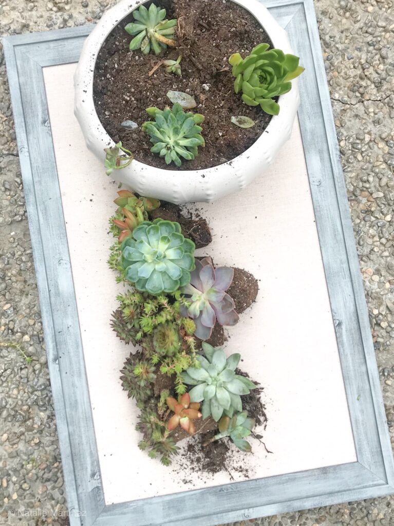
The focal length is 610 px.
[request] Find the true width of the pale blue-green succulent rosette at (157,257).
[reply] Width-wise, the pale blue-green succulent rosette at (157,257) comes in at 87 mm.
[request] What size is the blue-green echeveria rosette at (217,382) along its longest edge?
[reply] The overall length of the blue-green echeveria rosette at (217,382) works out to 100 mm.
[request] Estimate depth: the blue-green echeveria rosette at (217,382).
[reply] In camera coordinates, the blue-green echeveria rosette at (217,382) has a depth of 765 mm.
